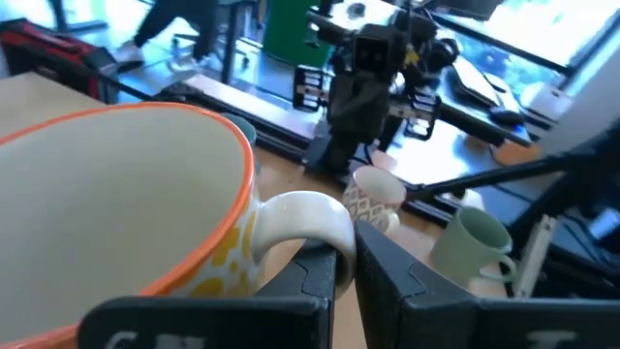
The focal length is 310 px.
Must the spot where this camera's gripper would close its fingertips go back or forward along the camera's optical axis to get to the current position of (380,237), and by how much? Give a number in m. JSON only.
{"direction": "back", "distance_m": 0.020}

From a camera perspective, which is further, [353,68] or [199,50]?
[199,50]

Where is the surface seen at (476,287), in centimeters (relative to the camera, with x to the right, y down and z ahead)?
(27.2, 18.2, 51.9)

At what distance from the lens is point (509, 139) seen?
959 mm

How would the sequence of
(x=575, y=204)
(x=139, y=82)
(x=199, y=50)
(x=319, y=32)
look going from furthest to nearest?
1. (x=199, y=50)
2. (x=139, y=82)
3. (x=319, y=32)
4. (x=575, y=204)

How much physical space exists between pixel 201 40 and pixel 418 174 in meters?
2.370

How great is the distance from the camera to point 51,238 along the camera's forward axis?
114mm

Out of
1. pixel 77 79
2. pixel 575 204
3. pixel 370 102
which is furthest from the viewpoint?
pixel 77 79

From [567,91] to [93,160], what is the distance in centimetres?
377.9

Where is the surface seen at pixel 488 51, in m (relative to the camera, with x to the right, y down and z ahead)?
(1.764, -1.266, 3.117)

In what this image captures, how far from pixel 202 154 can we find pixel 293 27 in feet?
10.766

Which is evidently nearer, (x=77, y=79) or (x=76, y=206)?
(x=76, y=206)

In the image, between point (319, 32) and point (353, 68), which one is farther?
point (319, 32)

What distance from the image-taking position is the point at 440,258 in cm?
51.8

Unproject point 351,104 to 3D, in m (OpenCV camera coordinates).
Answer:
(0.044, -0.085, 0.361)

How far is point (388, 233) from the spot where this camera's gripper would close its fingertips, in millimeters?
358

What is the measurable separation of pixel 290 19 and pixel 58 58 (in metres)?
2.008

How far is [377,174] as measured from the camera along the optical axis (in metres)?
0.488

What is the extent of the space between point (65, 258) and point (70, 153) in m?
0.039

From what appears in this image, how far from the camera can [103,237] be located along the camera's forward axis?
0.125m

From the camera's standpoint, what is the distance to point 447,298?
0.057 meters

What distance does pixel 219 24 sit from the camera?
2.364m

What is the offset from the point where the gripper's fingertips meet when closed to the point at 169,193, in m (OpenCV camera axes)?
(-0.069, -0.013, 0.019)

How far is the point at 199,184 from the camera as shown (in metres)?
0.124

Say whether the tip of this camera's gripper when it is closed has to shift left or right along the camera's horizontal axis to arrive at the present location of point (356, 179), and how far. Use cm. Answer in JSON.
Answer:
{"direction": "right", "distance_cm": 5.4}

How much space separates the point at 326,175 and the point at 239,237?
53.6 cm

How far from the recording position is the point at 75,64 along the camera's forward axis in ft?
5.219
